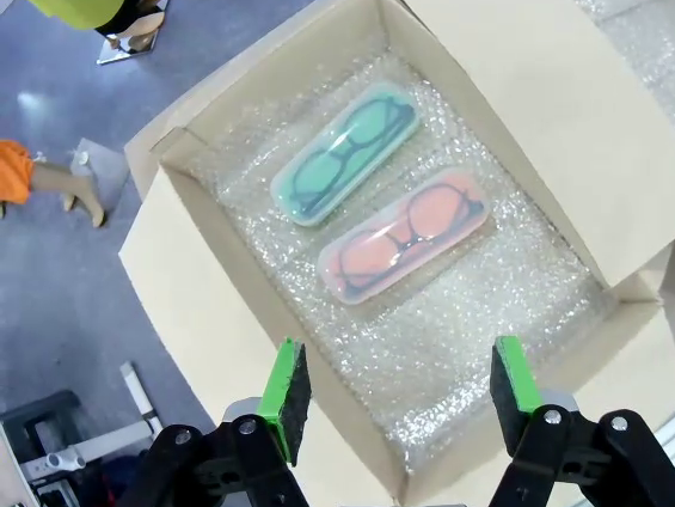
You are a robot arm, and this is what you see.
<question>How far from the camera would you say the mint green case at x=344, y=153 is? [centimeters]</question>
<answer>43.0 cm</answer>
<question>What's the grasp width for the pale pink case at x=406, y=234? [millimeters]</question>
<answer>66 mm</answer>
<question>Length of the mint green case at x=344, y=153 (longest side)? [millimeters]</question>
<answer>175 mm</answer>
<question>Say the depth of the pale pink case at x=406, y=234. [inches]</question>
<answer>16.3 in</answer>
